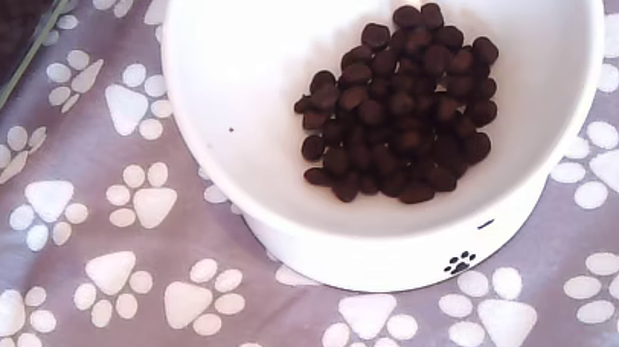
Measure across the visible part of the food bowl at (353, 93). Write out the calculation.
True size: about 12.5 cm
Endpoints: (169, 93), (593, 93)
Size in the image = 593 - 169 = 424 px
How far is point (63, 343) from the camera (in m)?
0.282
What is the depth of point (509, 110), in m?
0.224
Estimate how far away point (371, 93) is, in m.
0.235
